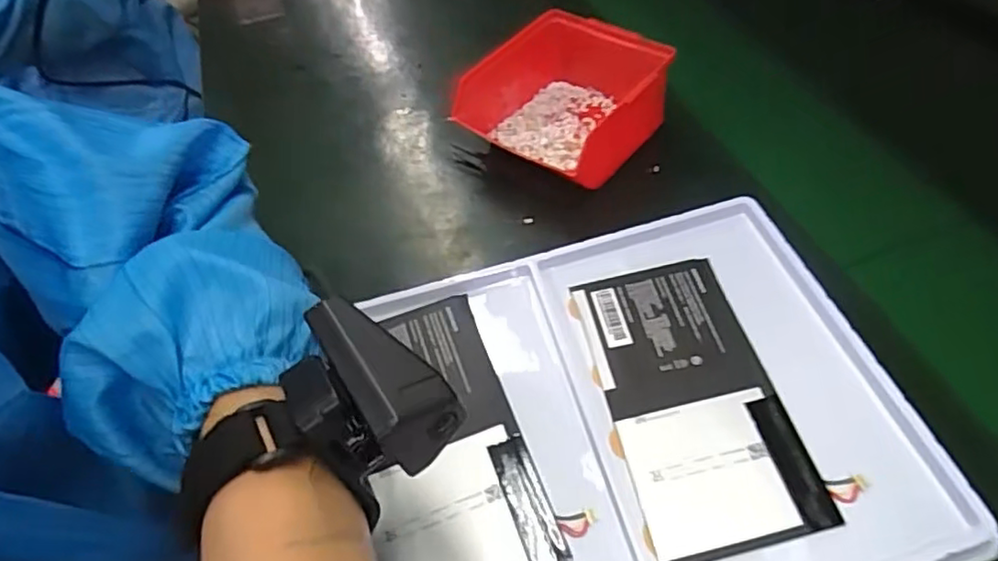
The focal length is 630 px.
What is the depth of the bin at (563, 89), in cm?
49.4
